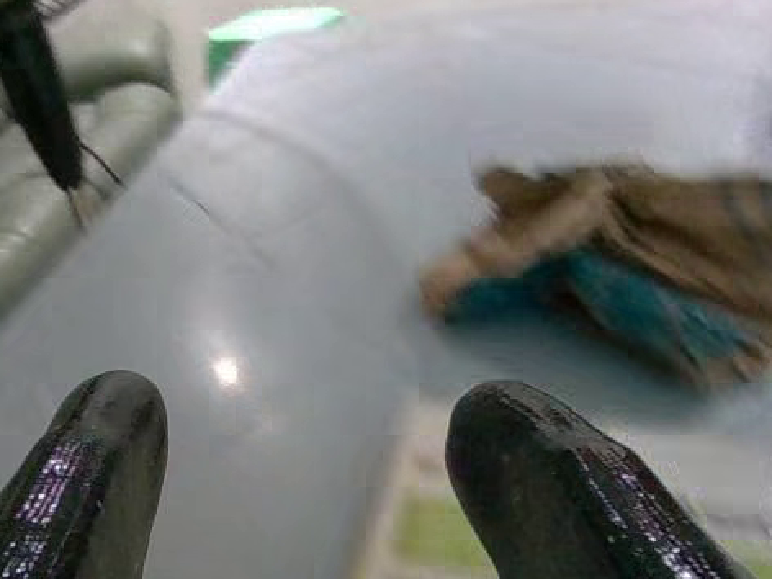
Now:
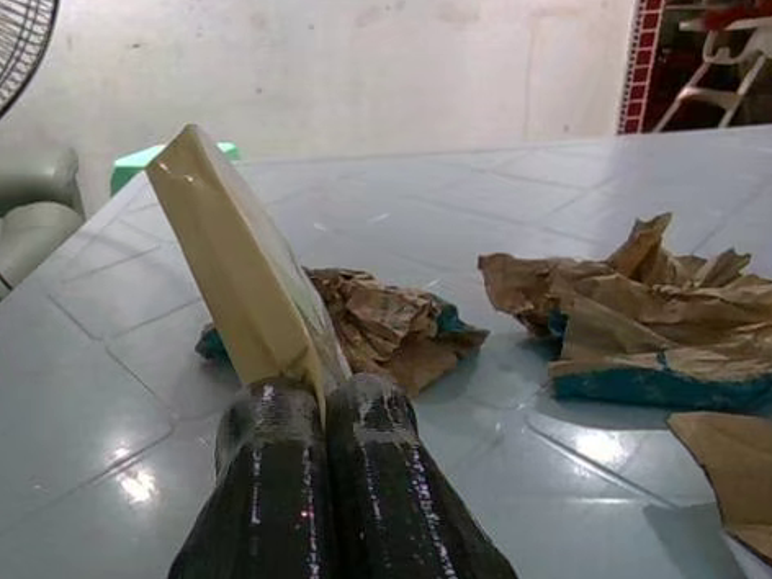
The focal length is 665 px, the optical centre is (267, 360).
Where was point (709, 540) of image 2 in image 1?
out of view
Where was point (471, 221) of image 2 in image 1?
[687, 85]
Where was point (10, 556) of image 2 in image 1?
[183, 518]
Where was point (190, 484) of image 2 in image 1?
[392, 432]
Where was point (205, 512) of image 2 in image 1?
on the gripper
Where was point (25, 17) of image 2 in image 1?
out of view
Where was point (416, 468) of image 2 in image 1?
on the gripper
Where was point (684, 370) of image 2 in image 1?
out of view
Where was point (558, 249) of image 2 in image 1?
out of view
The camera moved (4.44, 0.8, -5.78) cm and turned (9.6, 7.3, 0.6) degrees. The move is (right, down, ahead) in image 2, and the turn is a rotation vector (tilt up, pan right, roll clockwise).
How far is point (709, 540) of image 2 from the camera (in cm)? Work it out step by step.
Match in image 1: out of view, so can't triangulate
Depth by eye: about 21.9 cm
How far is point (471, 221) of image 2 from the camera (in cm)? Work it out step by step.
Match in image 1: (687, 85)
Lens distortion: small
Corrected for the turn = (687, 85) rotated by (-9.6, -7.3, -0.6) degrees = (557, 218)
Parallax in x = 557 - 471 = 86 px
Pixels from centre = 557 - 267 = 290 px
Depth = (focal length * move right - pixels from centre * move ahead) / parallax = (665 * 4.44 - 290 * (-5.78)) / 86 = (2952.6 - (-1676.2)) / 86 = 4628.8 / 86 = 53.8 cm
